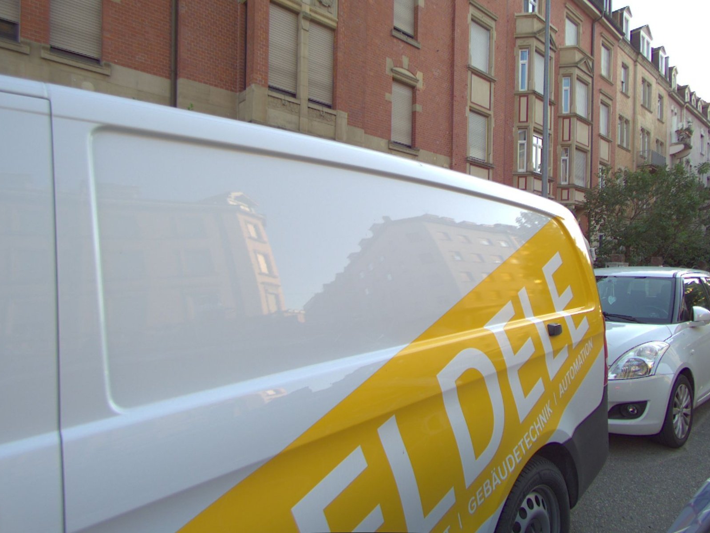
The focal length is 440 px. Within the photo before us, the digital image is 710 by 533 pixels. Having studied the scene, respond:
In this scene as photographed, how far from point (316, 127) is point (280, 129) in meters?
0.11

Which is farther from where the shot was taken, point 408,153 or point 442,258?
point 442,258

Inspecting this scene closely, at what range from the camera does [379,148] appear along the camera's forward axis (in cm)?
154

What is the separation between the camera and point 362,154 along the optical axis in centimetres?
149

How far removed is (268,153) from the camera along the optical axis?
123 centimetres

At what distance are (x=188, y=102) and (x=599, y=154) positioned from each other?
28755 mm

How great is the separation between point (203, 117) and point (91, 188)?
34cm

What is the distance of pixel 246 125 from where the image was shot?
130cm

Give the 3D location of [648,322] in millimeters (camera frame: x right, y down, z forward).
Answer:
(2652, 490, 3917)

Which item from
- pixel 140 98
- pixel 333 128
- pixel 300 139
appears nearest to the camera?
pixel 140 98

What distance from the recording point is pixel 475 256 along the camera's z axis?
171 centimetres

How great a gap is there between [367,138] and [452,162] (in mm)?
470

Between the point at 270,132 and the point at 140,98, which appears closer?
the point at 140,98

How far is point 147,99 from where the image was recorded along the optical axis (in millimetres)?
1013

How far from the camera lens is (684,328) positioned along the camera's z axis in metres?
4.12

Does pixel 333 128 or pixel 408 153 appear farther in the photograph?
pixel 408 153

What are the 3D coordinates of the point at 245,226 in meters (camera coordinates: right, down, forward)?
(-0.28, -0.10, 1.14)

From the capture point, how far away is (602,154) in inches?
1003

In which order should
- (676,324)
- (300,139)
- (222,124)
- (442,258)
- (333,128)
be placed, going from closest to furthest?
(222,124), (333,128), (300,139), (442,258), (676,324)

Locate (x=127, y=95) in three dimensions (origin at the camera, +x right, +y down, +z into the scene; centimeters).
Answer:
(-52, -38, 102)

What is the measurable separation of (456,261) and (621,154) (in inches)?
1242

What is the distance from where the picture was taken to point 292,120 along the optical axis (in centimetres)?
125

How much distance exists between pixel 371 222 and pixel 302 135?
33 centimetres
